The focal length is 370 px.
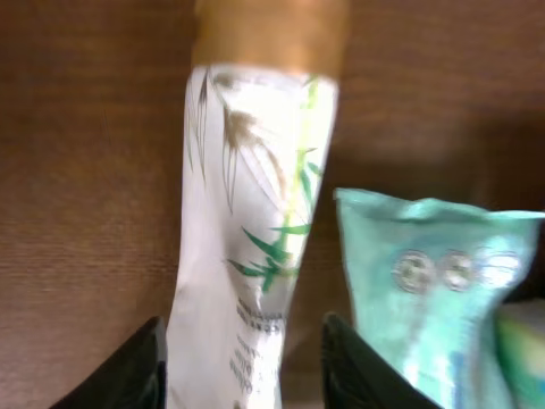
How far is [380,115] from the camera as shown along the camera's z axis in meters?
0.167

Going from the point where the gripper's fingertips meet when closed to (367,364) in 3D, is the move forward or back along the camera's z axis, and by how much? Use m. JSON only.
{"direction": "back", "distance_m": 0.025}

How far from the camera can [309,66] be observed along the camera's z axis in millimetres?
110

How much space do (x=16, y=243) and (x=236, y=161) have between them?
11.2 cm

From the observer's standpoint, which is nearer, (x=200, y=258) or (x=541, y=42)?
(x=200, y=258)

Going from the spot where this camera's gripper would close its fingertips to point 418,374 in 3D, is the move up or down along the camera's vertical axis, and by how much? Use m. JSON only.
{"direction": "down", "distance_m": 0.026}

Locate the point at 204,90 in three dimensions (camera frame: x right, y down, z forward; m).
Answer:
(-0.021, -0.035, 0.111)

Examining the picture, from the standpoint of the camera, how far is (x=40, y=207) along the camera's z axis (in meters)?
0.151

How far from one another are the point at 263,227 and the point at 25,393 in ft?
0.464

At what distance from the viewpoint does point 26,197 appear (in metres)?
0.150

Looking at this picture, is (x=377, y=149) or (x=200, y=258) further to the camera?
(x=377, y=149)

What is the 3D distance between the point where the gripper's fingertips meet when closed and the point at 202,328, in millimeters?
31

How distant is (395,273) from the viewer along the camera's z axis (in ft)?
0.440

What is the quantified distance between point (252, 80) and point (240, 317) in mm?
71

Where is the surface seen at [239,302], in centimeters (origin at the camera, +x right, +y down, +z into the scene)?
(-1.0, 3.0, 11.1)

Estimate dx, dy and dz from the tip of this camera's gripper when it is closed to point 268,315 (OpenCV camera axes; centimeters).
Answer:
(0.6, -0.2, 1.3)

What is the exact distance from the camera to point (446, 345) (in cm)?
13.4

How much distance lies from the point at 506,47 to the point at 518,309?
118mm

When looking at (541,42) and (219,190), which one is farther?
(541,42)

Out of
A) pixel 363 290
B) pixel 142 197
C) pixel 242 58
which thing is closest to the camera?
pixel 242 58

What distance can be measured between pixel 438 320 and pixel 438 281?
1.4 cm

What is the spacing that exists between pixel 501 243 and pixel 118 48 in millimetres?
170

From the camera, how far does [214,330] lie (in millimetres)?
118

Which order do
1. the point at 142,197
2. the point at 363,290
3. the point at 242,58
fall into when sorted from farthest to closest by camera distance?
1. the point at 142,197
2. the point at 363,290
3. the point at 242,58

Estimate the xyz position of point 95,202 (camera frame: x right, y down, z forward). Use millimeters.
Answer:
(-76, -1, 154)

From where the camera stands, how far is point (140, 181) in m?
0.156

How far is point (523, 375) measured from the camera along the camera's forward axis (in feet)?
0.496
